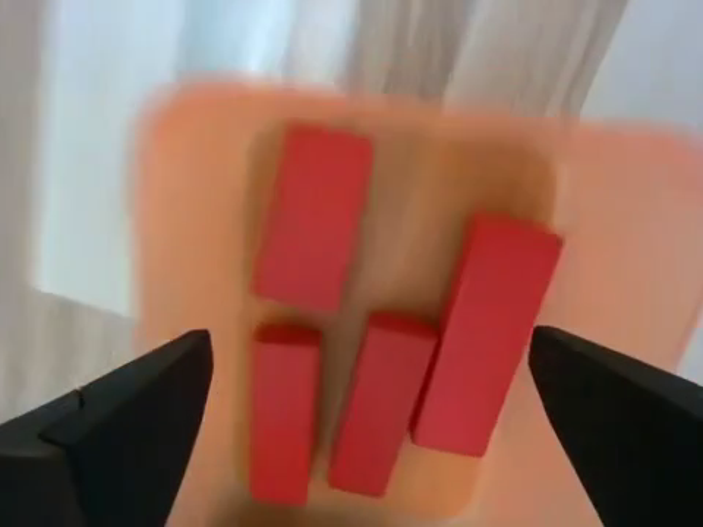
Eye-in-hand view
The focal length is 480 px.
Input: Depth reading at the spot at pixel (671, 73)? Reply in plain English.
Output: Measured from the camera, the spot at pixel (671, 73) is 151 millimeters away.
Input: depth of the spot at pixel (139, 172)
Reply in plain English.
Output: Along the camera's viewing axis, the spot at pixel (139, 172) is 163 millimeters out.
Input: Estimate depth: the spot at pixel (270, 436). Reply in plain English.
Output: The camera sees the spot at pixel (270, 436) at a depth of 177 millimeters.
